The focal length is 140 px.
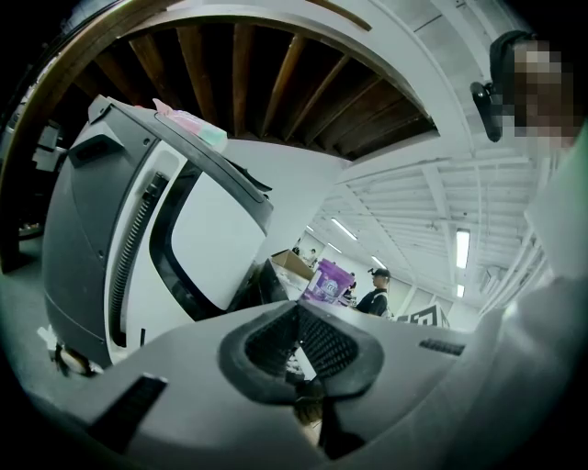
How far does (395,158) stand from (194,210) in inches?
71.35

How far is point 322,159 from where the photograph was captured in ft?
5.63

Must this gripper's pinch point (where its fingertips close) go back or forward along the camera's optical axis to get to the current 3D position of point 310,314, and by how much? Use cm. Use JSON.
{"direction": "back", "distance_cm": 2.1}

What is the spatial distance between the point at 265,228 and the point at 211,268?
7.39 inches

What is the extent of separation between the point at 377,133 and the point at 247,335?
1741mm

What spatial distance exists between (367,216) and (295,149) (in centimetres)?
246.2

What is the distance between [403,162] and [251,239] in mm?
1742

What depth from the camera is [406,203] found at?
1983mm

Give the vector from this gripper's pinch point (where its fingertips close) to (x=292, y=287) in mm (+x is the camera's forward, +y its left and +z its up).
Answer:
(395, 14, -153)

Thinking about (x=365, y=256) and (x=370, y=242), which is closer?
(x=370, y=242)

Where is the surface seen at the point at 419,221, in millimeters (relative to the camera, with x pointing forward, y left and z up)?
(2093, -2365, 222)

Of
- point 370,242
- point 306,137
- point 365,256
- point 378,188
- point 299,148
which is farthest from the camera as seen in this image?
point 365,256

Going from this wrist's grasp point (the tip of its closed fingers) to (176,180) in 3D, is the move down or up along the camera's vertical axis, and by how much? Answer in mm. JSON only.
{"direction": "up", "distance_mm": 157}

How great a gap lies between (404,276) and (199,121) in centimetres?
657.5

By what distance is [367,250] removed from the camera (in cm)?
489.2

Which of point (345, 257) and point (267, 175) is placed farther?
point (345, 257)

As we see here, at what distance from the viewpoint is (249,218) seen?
0.33 metres

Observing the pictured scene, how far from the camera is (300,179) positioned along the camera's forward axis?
1676mm

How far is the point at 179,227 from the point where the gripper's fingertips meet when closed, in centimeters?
28.2

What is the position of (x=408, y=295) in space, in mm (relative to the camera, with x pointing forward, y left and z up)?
(4344, -4559, -2476)

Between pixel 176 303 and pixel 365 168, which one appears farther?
pixel 365 168

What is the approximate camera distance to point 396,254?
12.637 ft

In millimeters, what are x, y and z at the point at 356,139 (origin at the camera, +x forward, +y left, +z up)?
(1355, -729, 1092)

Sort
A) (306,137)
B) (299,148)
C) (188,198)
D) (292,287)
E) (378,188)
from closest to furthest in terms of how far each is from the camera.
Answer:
(188,198)
(292,287)
(306,137)
(299,148)
(378,188)

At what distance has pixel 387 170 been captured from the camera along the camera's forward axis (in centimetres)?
144.5

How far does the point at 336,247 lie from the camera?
5454 millimetres

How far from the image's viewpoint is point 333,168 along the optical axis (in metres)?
1.82
